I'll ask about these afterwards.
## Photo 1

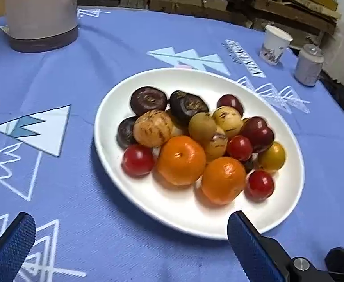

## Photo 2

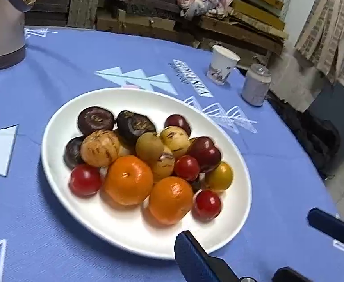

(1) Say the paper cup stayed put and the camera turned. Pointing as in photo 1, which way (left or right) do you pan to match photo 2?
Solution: right
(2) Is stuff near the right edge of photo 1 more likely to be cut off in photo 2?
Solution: no
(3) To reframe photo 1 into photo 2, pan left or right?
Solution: right
